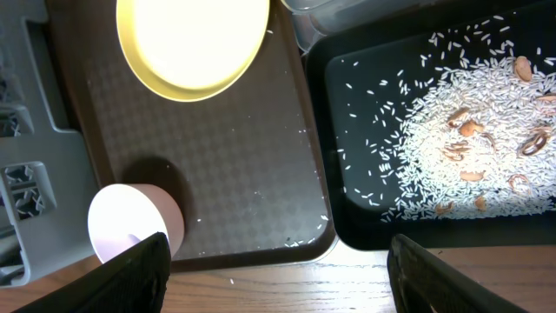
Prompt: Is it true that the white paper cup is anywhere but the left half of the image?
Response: No.

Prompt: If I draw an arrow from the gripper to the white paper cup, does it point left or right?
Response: Left.

